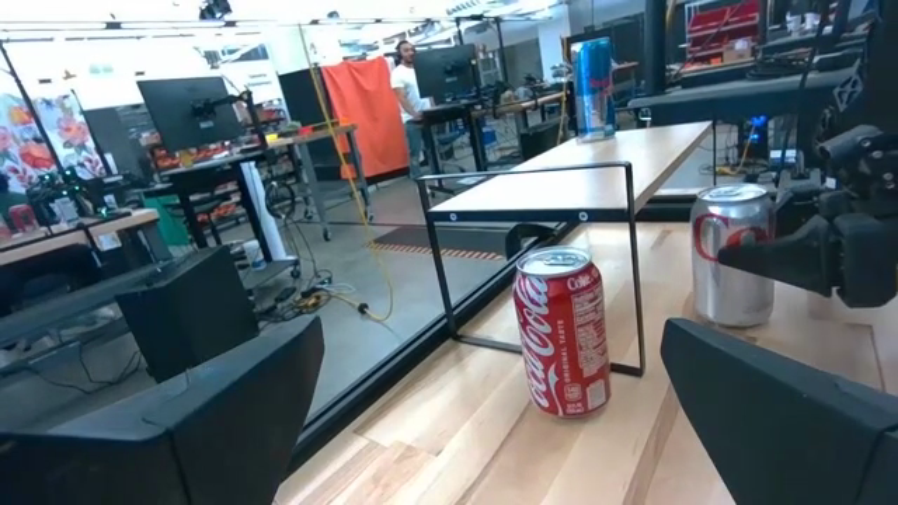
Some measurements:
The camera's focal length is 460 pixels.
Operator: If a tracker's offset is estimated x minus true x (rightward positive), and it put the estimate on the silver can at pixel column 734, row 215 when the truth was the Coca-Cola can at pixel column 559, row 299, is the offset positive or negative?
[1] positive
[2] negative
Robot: 1
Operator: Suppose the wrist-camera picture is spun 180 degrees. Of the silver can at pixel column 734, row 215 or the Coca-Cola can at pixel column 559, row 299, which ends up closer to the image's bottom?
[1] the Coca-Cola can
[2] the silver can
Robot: 2
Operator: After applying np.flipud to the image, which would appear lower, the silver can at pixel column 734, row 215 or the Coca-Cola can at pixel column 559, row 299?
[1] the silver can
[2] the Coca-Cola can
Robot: 1
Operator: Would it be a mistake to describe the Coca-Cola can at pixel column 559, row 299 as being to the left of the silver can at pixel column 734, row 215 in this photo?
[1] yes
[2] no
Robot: 2
